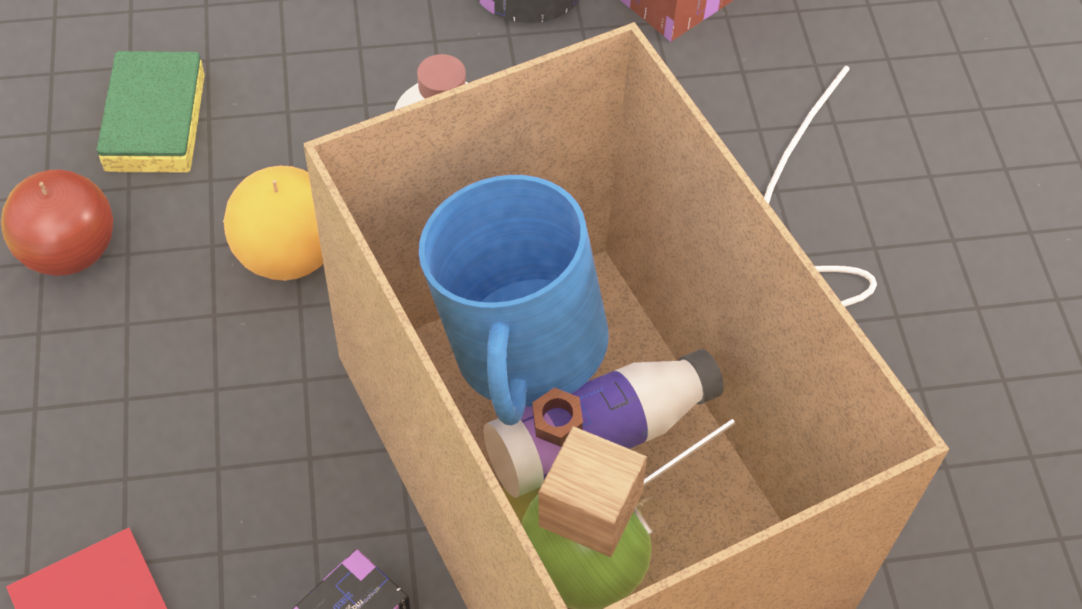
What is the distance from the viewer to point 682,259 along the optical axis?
0.876m

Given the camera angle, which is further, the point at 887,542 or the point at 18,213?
the point at 18,213

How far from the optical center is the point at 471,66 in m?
1.088

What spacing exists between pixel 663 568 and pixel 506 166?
0.848ft

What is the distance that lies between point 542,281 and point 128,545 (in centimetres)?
29.3

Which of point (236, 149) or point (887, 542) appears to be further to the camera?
point (236, 149)

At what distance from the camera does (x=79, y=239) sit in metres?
0.935

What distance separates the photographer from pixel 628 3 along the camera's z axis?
3.681ft

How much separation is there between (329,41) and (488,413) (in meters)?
0.343

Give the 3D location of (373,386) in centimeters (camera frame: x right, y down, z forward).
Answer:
(-9.9, 4.9, 86.2)

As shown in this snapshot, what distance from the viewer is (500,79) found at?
2.605ft

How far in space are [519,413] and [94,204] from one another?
0.351m

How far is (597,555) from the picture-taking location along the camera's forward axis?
2.480 ft

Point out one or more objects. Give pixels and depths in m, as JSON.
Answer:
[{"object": "nut", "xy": [553, 403], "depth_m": 0.792}, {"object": "hex key", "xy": [674, 461], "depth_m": 0.779}]

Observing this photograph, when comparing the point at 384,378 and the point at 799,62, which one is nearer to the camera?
the point at 384,378

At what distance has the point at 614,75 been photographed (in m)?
0.841

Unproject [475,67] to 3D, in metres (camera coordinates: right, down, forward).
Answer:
(-0.049, -0.177, 1.088)

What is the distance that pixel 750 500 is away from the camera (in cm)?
89.8
